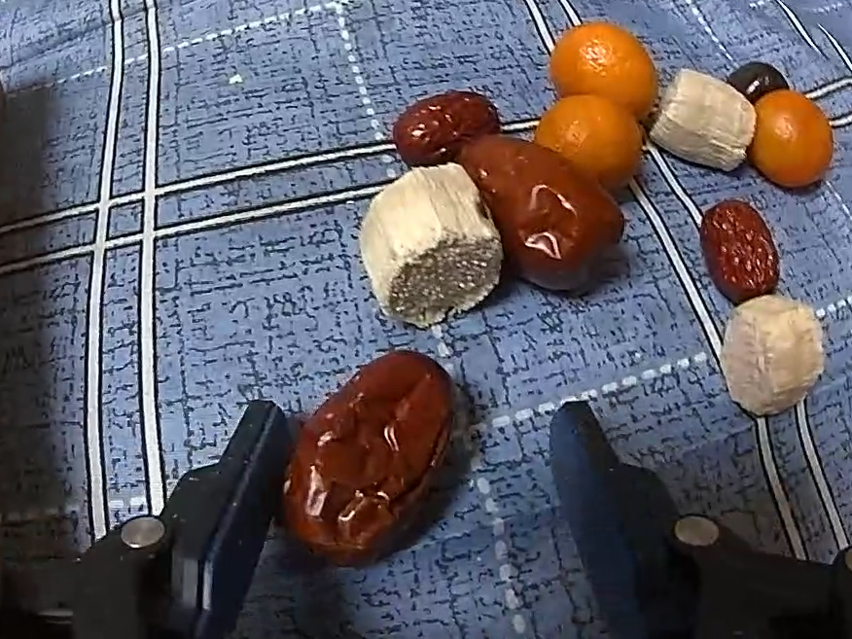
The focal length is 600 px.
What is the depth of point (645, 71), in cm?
16.4
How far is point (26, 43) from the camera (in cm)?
19.5
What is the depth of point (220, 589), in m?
0.071
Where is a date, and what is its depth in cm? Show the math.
Location: (371, 470)
Opposite edges: (306, 419), (431, 487)
Size in pixels = √((431 - 306)² + (487 - 419)²) = 142 px
Actual size ≈ 2.6 cm
Distance from the camera = focal length · actual size / size in pixels = 600 · 2.6 / 142 = 11.0 cm
